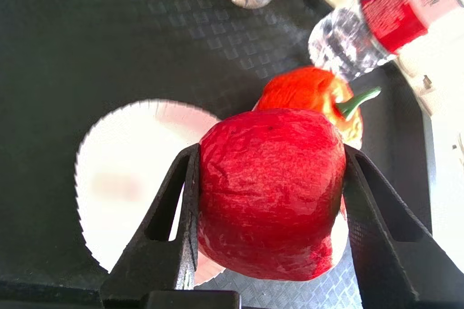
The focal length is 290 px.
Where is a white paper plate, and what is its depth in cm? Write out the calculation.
Position in the image: (124, 180)
Edges: (81, 226), (171, 100)
Size in pixels = sqrt((171 - 81)^2 + (226 - 100)^2) = 155 px
True size ≈ 8.4 cm
Distance from the camera = focal length * true size / size in pixels = 290 * 8.4 / 155 = 15.7 cm
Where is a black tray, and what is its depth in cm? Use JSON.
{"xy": [47, 67], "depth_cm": 15.7}
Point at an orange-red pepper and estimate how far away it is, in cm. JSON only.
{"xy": [304, 90], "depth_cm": 18.7}
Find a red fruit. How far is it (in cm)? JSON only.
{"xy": [268, 193], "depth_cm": 9.2}
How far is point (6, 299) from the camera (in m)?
0.123
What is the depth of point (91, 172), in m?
0.146
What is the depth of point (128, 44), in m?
0.186
